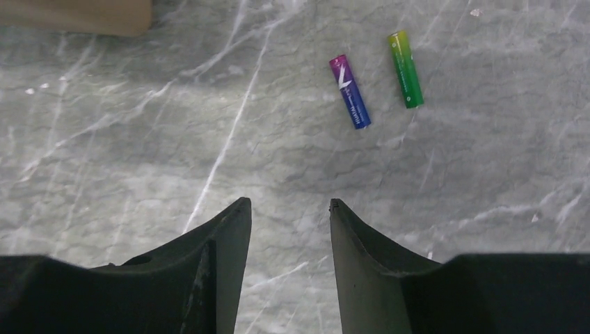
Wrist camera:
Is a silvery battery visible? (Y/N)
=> N
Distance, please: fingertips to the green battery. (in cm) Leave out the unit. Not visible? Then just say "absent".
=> 10.0
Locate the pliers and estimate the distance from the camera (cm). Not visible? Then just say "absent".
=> absent
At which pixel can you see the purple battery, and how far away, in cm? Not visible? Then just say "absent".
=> (350, 91), 17.4 cm
